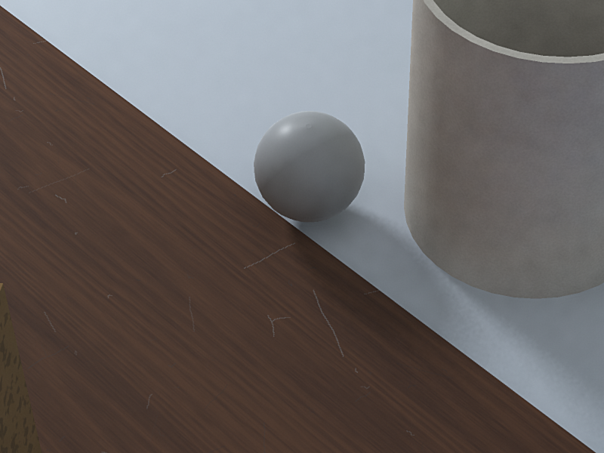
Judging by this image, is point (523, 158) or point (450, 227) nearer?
point (523, 158)

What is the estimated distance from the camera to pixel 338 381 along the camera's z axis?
529 millimetres

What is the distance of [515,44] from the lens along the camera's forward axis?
58.3 centimetres

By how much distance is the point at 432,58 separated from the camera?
0.507m

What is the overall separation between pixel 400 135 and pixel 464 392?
12.7 centimetres

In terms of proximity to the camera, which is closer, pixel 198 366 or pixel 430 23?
pixel 430 23

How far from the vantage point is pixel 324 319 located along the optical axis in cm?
54.8

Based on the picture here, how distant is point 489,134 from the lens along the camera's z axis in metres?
0.506

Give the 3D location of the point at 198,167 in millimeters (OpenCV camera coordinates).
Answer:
(-39, -22, 600)

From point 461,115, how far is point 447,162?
2.4 centimetres

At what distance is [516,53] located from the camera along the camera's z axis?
48.1cm

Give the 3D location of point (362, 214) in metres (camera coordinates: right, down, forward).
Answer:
(0.022, -0.005, 0.585)

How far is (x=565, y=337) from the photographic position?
1.782ft

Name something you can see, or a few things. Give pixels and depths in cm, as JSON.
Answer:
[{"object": "ball", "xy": [309, 166], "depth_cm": 55.1}]

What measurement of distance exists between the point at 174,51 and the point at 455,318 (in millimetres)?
178

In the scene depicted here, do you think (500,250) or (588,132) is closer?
(588,132)

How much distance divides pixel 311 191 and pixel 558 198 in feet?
0.286

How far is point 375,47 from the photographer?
0.649 m
